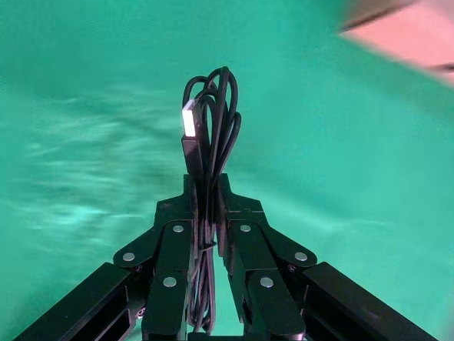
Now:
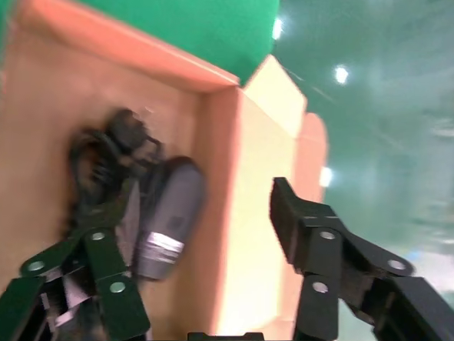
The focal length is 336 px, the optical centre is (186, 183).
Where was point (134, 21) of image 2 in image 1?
out of view
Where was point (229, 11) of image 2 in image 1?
out of view
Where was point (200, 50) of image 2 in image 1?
out of view
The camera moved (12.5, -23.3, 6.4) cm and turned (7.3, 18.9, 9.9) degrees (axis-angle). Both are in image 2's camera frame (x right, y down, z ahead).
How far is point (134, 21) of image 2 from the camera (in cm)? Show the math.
In image 1: out of view, so can't triangulate
Depth by eye ≈ 28.9 cm
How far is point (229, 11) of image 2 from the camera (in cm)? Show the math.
In image 1: out of view, so can't triangulate
Depth by eye ≈ 35.8 cm
